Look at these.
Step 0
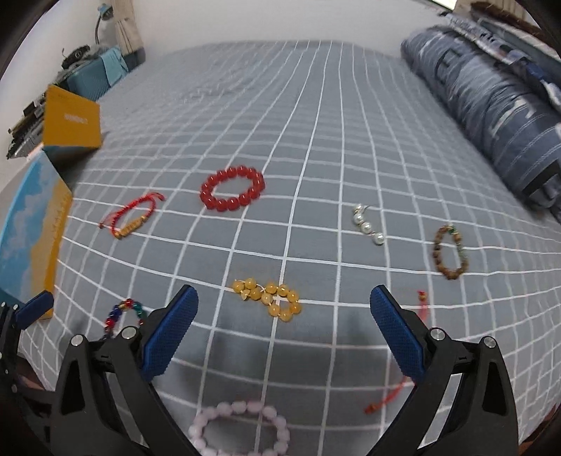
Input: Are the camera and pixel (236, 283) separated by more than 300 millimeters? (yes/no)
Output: no
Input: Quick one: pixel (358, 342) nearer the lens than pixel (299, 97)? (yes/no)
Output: yes
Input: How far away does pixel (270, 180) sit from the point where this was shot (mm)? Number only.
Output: 259
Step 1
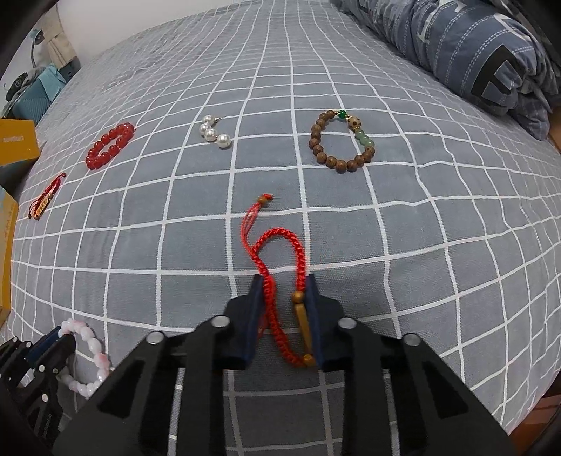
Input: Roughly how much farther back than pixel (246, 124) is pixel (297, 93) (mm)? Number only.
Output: 27
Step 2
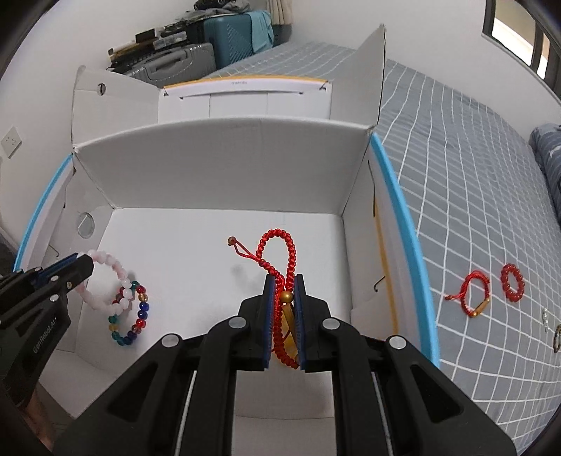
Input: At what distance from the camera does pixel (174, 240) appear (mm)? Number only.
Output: 230
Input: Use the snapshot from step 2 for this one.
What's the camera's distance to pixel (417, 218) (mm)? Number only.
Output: 265
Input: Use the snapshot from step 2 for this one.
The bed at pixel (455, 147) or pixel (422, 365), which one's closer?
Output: pixel (422, 365)
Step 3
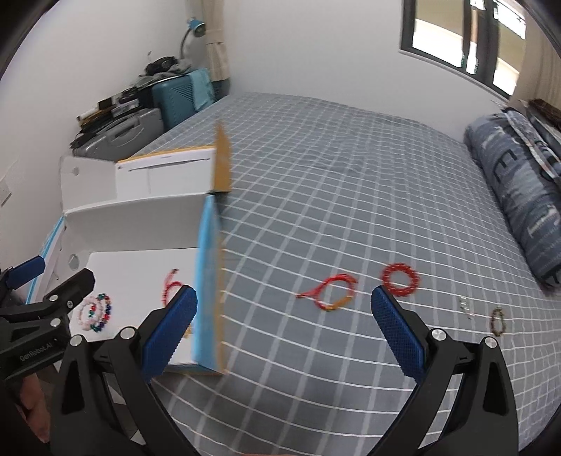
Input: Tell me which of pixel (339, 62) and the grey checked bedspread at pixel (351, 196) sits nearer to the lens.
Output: grey checked bedspread at pixel (351, 196)
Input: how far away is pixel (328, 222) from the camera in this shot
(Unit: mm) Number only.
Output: 452
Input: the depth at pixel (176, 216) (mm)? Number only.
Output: 317
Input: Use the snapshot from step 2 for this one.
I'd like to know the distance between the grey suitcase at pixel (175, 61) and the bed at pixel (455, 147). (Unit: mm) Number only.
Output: 954
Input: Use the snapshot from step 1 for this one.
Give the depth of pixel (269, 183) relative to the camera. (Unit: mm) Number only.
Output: 148
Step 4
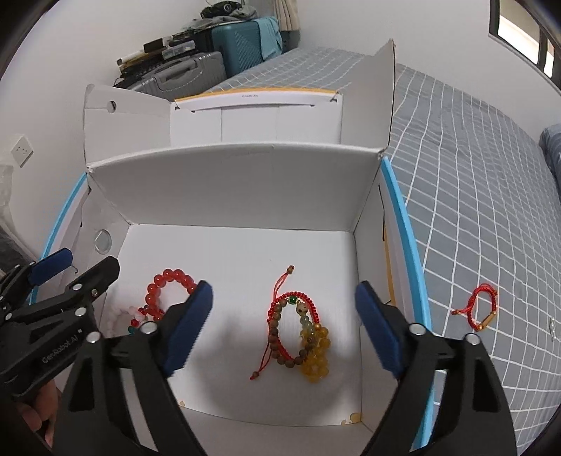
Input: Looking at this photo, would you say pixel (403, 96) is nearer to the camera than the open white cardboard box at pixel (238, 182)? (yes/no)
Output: no
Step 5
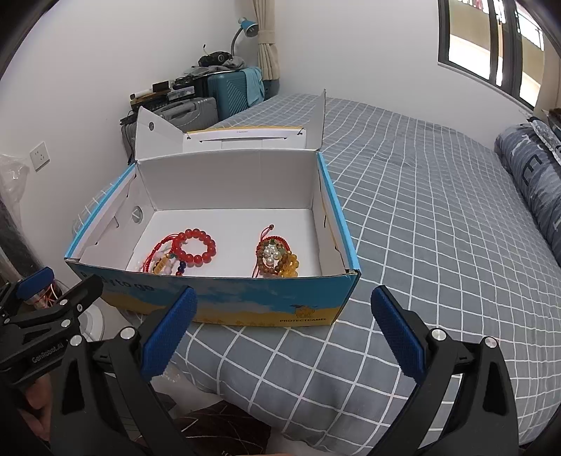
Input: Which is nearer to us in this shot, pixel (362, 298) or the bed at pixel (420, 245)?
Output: pixel (362, 298)
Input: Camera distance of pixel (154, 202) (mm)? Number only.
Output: 387
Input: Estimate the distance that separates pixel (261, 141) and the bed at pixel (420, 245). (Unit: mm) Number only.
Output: 461
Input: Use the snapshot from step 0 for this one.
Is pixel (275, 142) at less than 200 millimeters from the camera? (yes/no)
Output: no
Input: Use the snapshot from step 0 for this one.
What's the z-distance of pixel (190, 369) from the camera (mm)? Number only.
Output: 137
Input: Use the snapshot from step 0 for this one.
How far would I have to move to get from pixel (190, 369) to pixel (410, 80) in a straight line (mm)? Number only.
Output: 980
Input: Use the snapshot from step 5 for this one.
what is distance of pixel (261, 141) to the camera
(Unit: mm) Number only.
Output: 547
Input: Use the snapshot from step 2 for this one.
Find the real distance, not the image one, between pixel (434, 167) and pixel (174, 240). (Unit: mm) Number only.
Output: 471
